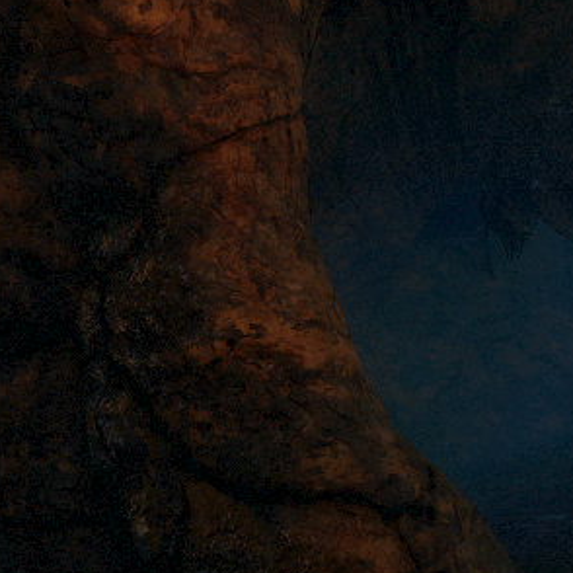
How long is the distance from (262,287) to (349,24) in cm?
270

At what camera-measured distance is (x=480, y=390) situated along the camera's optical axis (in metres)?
12.8

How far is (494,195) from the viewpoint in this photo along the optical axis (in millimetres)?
9205

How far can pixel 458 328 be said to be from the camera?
43.7ft

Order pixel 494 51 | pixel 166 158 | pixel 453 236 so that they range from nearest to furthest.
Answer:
pixel 166 158
pixel 494 51
pixel 453 236

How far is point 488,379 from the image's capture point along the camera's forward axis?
42.8 ft

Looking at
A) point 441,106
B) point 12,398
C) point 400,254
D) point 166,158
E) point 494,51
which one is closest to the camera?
point 166,158

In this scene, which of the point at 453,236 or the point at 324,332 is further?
the point at 453,236

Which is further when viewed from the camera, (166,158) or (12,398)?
(12,398)

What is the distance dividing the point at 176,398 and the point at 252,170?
4.46 ft

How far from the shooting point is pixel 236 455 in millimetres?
3314

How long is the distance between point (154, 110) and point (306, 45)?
4.64 feet

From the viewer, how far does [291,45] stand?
4017 millimetres

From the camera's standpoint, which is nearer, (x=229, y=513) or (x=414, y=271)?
(x=229, y=513)

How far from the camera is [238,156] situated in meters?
3.60

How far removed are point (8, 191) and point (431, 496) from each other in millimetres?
3151

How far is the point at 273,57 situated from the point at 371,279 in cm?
900

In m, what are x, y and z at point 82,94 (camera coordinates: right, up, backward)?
(-1.18, 1.09, -3.64)

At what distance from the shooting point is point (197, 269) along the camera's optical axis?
333 cm

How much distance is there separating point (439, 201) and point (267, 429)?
8.48 m

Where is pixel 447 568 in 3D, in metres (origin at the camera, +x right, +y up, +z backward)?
(0.83, -1.46, -3.16)

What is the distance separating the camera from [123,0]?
3.48 metres

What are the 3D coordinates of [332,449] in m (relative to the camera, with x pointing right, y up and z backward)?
(0.24, -0.87, -3.24)
